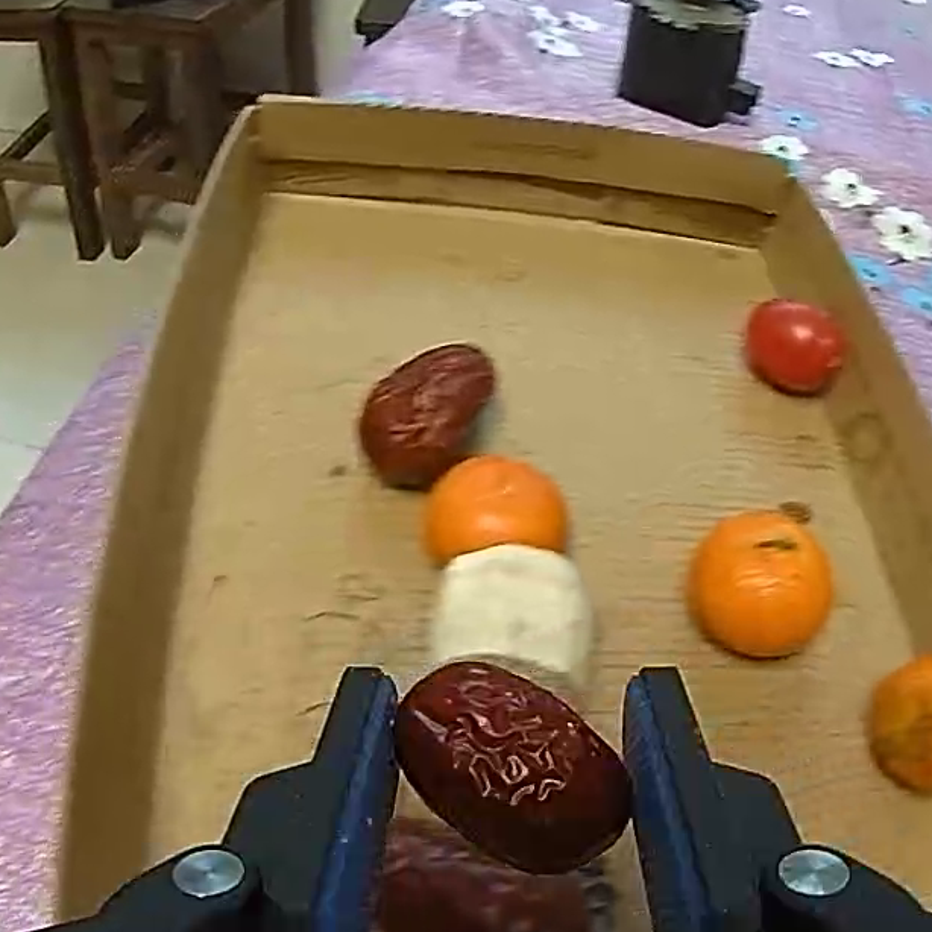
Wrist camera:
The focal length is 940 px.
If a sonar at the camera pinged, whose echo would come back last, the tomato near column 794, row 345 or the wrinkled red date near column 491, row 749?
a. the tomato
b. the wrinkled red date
a.
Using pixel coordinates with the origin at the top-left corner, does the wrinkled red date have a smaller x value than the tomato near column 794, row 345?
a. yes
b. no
a.
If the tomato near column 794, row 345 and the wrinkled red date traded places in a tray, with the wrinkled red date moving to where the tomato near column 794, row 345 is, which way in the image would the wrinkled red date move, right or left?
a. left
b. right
b.
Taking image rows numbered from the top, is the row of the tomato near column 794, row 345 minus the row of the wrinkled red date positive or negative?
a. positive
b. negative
b.
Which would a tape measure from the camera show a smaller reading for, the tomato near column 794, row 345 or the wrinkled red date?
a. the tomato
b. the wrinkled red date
b.
